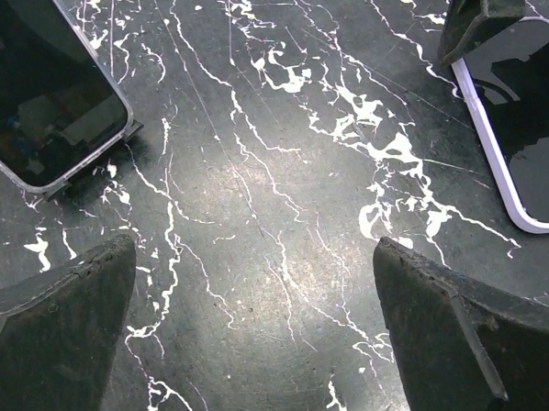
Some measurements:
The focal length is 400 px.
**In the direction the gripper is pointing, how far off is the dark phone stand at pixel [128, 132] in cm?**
10.4 cm

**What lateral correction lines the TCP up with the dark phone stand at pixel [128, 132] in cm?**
left: 7.8 cm

